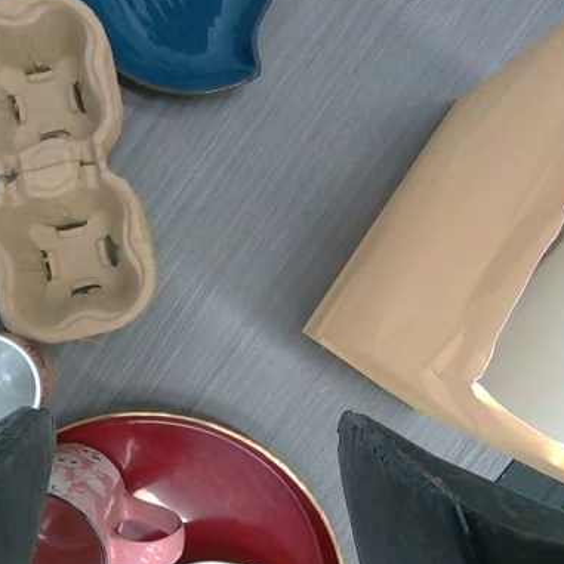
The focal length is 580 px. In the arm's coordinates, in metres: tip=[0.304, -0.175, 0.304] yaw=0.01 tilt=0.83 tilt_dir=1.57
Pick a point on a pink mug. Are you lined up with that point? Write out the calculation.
Pink mug: pixel (98, 529)
Going straight down, the gripper lands at: (193, 354)
Offset right in the picture ≈ -0.053 m
Offset up in the picture ≈ -0.091 m
Picture right, in the arm's axes = (cos(yaw), sin(yaw)) = (cos(0.01), sin(0.01)) = (1.000, 0.010)
Picture up, in the arm's axes = (-sin(yaw), cos(yaw)) = (-0.010, 1.000)
Move = offset right × picture right + offset up × picture up = -0.053 × (1.000, 0.010) + (-0.091) × (-0.010, 1.000) = (-0.052, -0.092) m
Goal = tip + move = (0.304, -0.175) + (-0.052, -0.092) = (0.252, -0.267) m
Length of the move = √((-0.052)² + (-0.092)²) = 0.106 m
Lined up (within 0.02 m)? 0.106 ≥ 0.02, so no
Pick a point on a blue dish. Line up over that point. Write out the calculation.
Blue dish: pixel (178, 40)
Going straight down, the gripper lands at: (193, 354)
Offset right in the picture ≈ -0.010 m
Offset up in the picture ≈ 0.219 m
Picture right, in the arm's axes = (cos(yaw), sin(yaw)) = (cos(0.01), sin(0.01)) = (1.000, 0.010)
Picture up, in the arm's axes = (-sin(yaw), cos(yaw)) = (-0.010, 1.000)
Move = offset right × picture right + offset up × picture up = -0.010 × (1.000, 0.010) + 0.219 × (-0.010, 1.000) = (-0.012, 0.219) m
Goal = tip + move = (0.304, -0.175) + (-0.012, 0.219) = (0.292, 0.044) m
Length of the move = √((-0.012)² + 0.219²) = 0.219 m
Lined up before moving (within 0.02 m)? 0.219 ≥ 0.02, so no
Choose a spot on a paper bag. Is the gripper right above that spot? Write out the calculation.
Paper bag: pixel (418, 308)
Going straight down, the gripper lands at: (193, 354)
Offset right in the picture ≈ 0.097 m
Offset up in the picture ≈ 0.030 m
Picture right, in the arm's axes = (cos(yaw), sin(yaw)) = (cos(0.01), sin(0.01)) = (1.000, 0.010)
Picture up, in the arm's axes = (-sin(yaw), cos(yaw)) = (-0.010, 1.000)
Move = offset right × picture right + offset up × picture up = 0.097 × (1.000, 0.010) + 0.030 × (-0.010, 1.000) = (0.097, 0.031) m
Goal = tip + move = (0.304, -0.175) + (0.097, 0.031) = (0.401, -0.144) m
Length of the move = √(0.097² + 0.031²) = 0.102 m
Lined up (within 0.02 m)? 0.102 ≥ 0.02, so no
